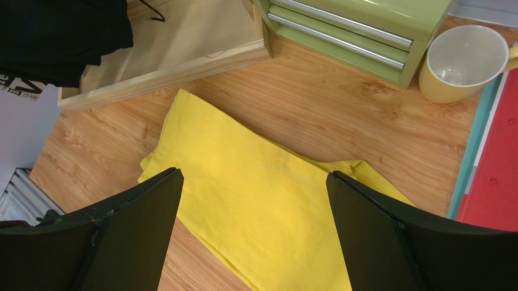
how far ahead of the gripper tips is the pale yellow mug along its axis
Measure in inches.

about 9.0 inches

